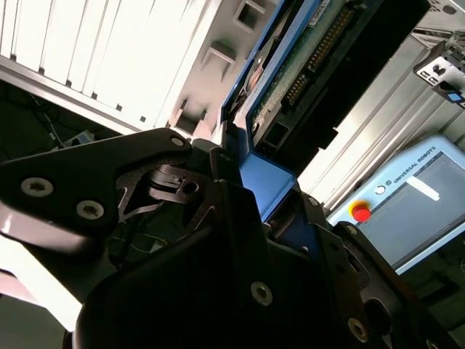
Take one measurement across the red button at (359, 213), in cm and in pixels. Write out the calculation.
Physical span: about 3.0 cm
Endpoints: (352, 213), (370, 213)
Span in pixels = 370 - 352 = 18 px
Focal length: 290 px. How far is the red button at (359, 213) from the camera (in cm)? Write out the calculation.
Distance = focal length * physical span / span in pixels = 290 * 3.0 / 18 = 48.3 cm
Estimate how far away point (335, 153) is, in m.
0.493
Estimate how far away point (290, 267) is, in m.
0.086
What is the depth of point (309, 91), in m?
0.118
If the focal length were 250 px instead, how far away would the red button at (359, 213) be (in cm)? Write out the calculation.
Distance = focal length * physical span / span in pixels = 250 * 3.0 / 18 = 41.7 cm
